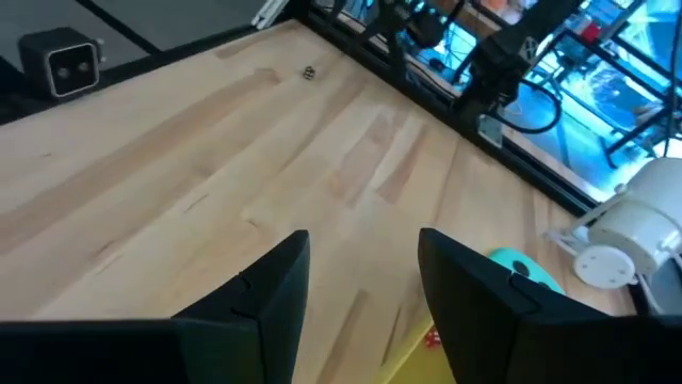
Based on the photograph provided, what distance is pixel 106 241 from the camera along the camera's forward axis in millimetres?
256

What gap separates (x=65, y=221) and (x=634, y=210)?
2.147 ft

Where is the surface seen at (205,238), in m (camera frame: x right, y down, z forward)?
(-0.111, 0.038, 0.292)

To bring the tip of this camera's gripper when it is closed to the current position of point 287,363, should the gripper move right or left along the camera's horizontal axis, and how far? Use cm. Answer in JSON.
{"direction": "left", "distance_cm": 2.2}

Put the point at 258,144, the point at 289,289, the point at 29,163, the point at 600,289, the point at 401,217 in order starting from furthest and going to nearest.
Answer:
the point at 600,289
the point at 401,217
the point at 258,144
the point at 29,163
the point at 289,289

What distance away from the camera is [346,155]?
44.9 cm

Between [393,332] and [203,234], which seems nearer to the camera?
[203,234]

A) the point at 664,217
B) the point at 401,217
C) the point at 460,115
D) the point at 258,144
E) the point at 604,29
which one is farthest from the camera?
the point at 604,29

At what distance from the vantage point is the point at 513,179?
62.1 centimetres

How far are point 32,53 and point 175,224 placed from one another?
173 mm

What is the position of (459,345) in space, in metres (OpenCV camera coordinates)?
(0.028, 0.035, 0.081)

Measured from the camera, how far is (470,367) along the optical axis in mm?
76

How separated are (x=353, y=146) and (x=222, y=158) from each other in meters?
0.18

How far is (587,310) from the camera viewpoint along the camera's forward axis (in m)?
0.06

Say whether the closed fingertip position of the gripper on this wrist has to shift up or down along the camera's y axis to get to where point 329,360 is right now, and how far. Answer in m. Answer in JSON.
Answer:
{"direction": "down", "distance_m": 0.113}

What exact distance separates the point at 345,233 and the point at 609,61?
4259 mm

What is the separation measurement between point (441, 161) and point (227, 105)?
0.33m

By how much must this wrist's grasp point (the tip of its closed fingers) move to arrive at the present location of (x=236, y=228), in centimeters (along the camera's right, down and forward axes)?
(-10.1, 1.4, 20.1)

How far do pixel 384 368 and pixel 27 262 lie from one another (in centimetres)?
26.8

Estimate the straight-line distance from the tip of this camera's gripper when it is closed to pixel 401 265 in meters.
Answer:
0.27

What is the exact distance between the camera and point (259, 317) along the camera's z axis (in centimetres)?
6.0

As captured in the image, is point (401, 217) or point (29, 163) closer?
point (29, 163)

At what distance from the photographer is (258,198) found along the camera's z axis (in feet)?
1.12

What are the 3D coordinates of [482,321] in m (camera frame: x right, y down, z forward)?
(0.029, 0.026, 0.070)

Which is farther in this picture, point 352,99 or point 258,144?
point 352,99

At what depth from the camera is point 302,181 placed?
1.260 ft

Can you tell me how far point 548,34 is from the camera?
0.53m
